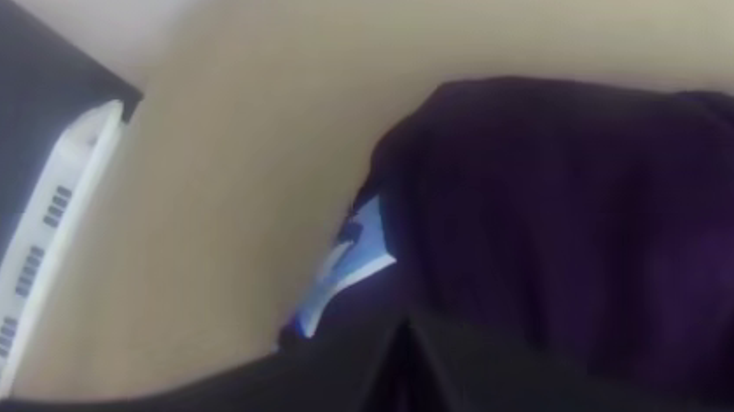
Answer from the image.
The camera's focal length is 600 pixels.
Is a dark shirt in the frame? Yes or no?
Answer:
yes
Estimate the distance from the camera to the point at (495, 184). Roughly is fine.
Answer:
20 cm
